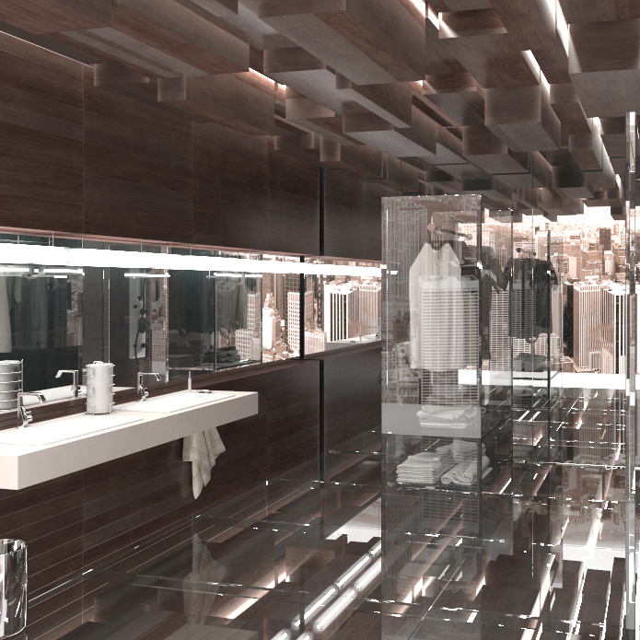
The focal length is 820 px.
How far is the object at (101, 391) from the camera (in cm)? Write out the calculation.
Edge pixels: (99, 361), (99, 414)
True size ≈ 27.2 cm
Size in pixels = 414 - 361 = 53 px
Depth = focal length * true size / size in pixels = 820 * 27.2 / 53 = 420.8 cm
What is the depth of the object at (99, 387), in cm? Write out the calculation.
Edge pixels: (99, 361), (99, 414)
True size ≈ 27.1 cm
Size in pixels = 414 - 361 = 53 px
Depth = focal length * true size / size in pixels = 820 * 27.1 / 53 = 419.3 cm
